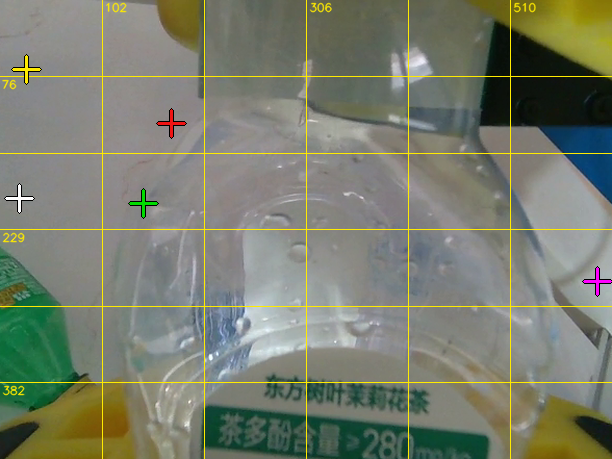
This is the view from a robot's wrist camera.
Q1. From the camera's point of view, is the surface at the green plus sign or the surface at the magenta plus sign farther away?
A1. The surface at the magenta plus sign, by depth.

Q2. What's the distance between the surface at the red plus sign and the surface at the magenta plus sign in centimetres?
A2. About 63.3 centimetres.

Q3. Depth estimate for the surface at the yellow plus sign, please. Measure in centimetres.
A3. Roughly 34.8 centimetres from the viewpoint.

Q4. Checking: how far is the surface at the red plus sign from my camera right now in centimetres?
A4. Looks like 40.2 centimetres.

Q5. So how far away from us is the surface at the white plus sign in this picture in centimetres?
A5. 28.4 centimetres.

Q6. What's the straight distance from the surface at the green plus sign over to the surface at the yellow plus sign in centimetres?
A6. About 16.3 centimetres apart.

